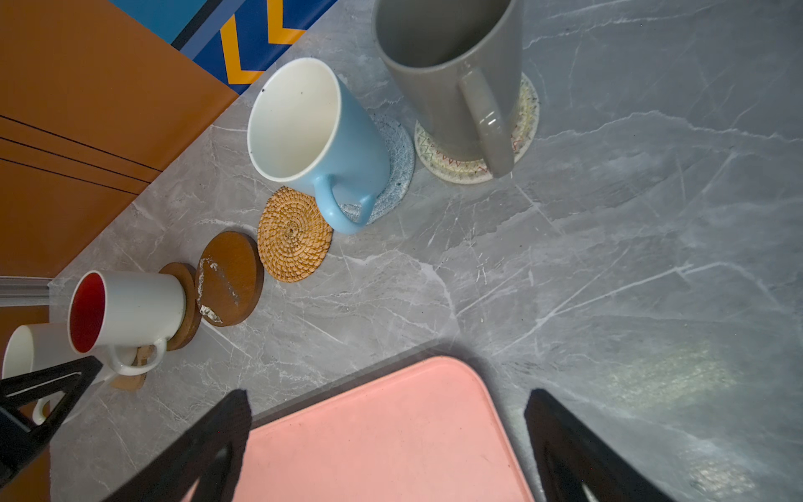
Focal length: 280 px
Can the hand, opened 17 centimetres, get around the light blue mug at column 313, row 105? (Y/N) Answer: Y
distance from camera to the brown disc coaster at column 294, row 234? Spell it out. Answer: thirty-two centimetres
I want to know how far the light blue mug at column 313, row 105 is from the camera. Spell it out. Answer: twenty-three centimetres
